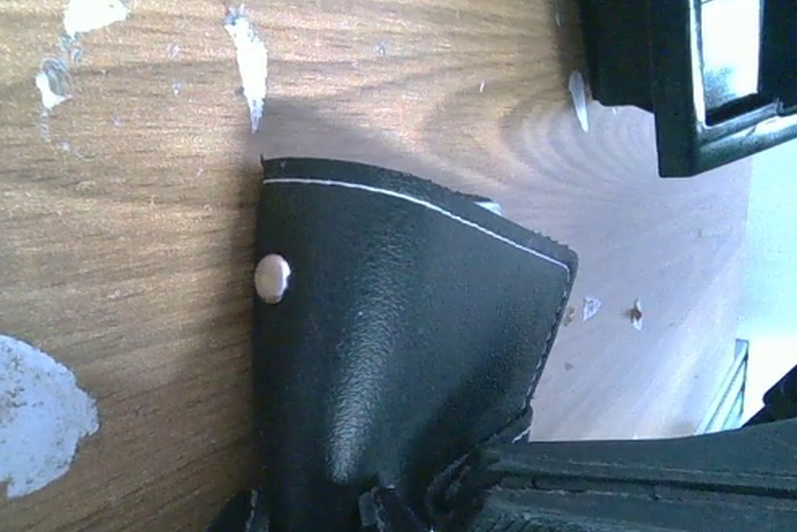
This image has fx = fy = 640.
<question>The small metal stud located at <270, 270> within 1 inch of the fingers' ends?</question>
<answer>No.</answer>
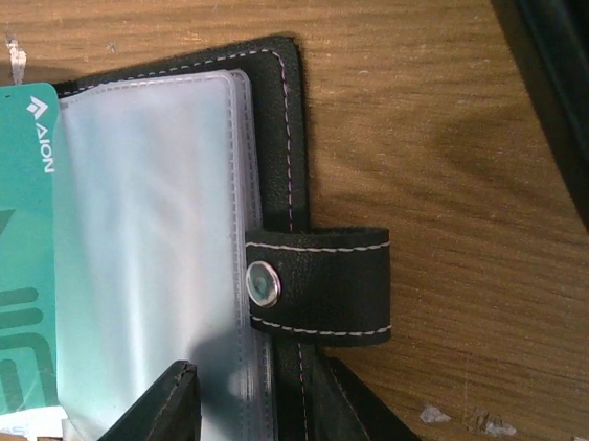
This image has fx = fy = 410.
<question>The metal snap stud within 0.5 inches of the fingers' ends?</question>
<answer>No.</answer>
